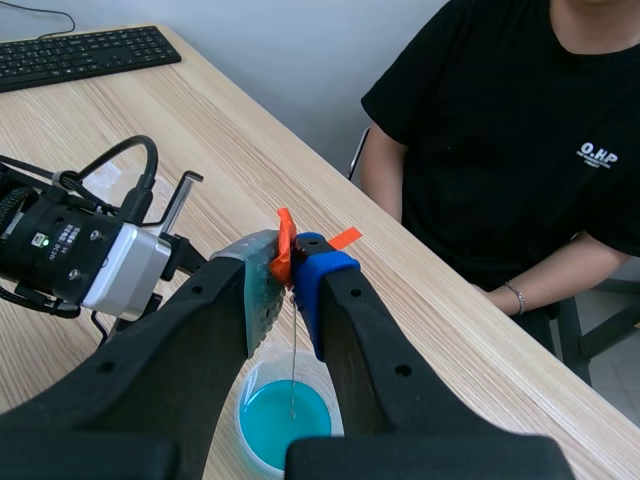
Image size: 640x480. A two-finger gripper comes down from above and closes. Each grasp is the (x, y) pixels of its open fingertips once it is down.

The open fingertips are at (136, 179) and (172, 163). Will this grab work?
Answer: Yes

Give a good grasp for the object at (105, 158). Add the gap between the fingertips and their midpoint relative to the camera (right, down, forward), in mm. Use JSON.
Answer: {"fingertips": [[127, 169], [166, 150]], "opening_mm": 32, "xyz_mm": [-126, -56, 275]}

